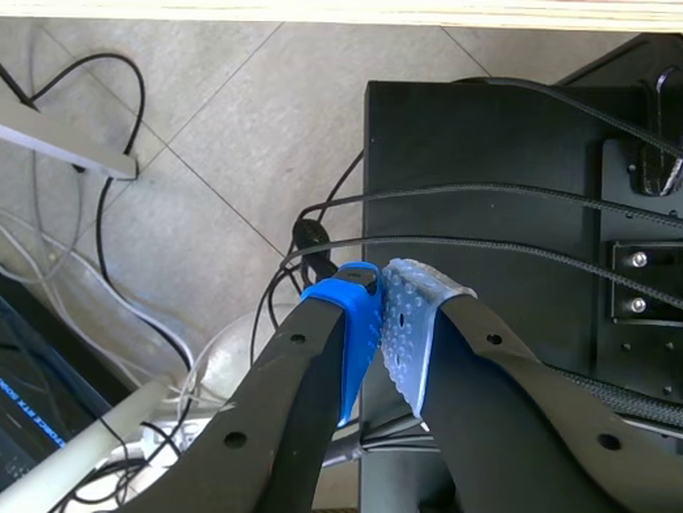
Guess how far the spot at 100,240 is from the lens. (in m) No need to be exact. Approximately 0.82 m.
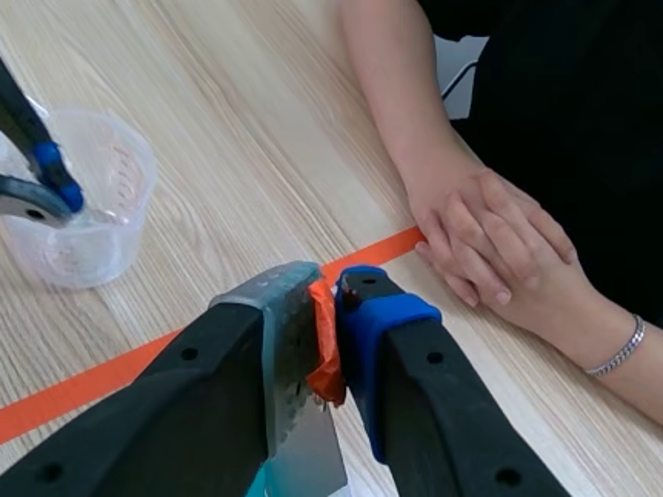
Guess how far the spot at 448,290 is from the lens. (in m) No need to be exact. Approximately 0.52 m.
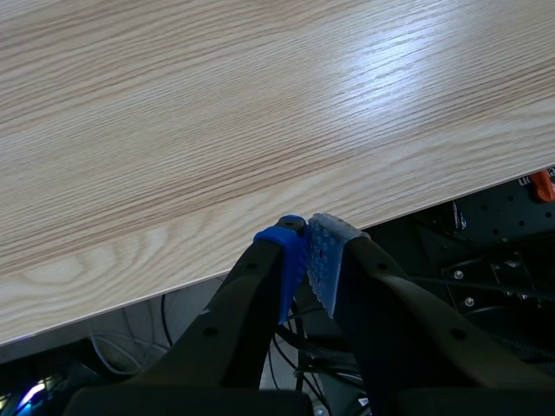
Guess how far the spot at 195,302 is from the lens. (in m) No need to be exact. Approximately 0.90 m.
